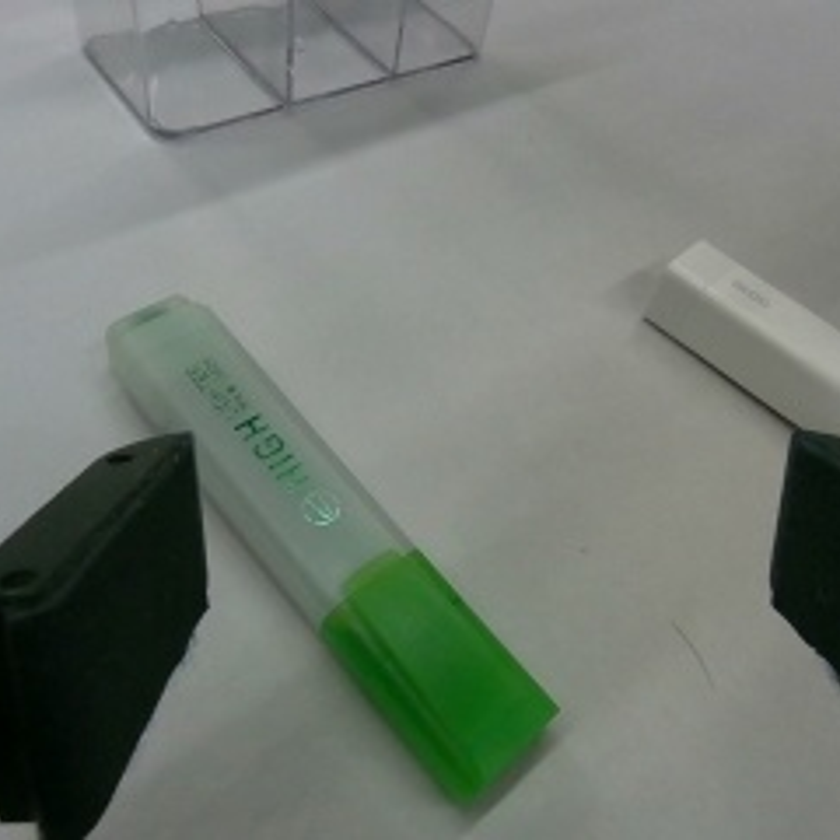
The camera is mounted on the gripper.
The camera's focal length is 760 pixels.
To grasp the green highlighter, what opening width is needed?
Around 2.3 centimeters.
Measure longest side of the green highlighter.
Around 11.8 centimeters.
